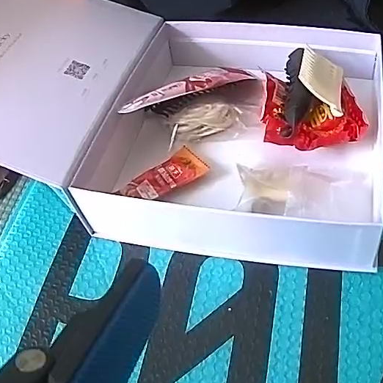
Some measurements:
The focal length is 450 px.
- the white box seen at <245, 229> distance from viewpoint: 12 inches
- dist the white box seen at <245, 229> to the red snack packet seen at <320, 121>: 5 inches
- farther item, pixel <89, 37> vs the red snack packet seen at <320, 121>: pixel <89, 37>
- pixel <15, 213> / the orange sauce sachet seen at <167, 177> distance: 6 inches
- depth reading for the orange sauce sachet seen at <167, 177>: 15 inches
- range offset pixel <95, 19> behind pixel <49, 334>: 4 inches
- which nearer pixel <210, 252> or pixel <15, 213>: pixel <210, 252>
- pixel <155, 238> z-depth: 14 inches
